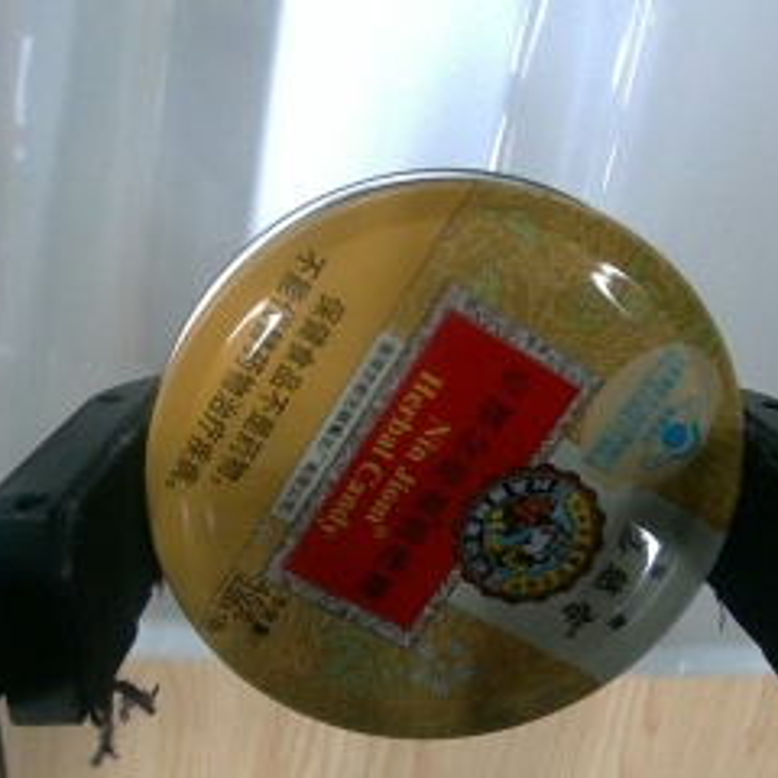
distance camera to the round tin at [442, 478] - 6.8 cm
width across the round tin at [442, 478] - 5.9 cm
